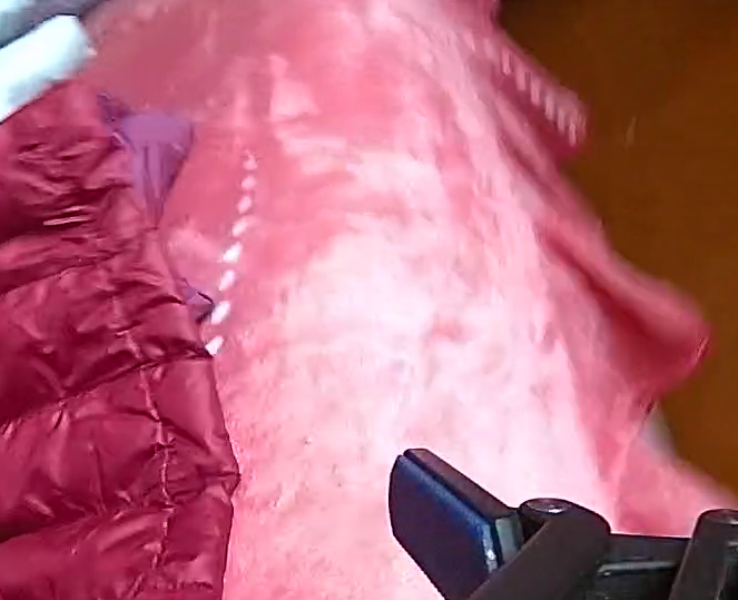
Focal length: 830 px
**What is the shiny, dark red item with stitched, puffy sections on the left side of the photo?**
A quilted puffer garment

**Find the distance between the point at 411,175 and the camera. A rough figure will do.**
About 13 in.

**Has the pink bedspread at 401,268 got more than 7 in of space between it and the camera? Write 1 for yes and 0 for no.**
1

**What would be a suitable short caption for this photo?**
Gripper above rumpled pink fabric

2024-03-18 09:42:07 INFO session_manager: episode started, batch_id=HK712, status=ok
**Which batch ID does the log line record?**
The log line records the batch ID HK712.

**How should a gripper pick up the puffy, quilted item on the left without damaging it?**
Pinch a fold of it gently and lift slowly so the thin fabric doesn't snag or tear.

**Checking: how far is the pink bedspread at 401,268 from the point at 521,21? A rough figure will do.**
About 43 in.

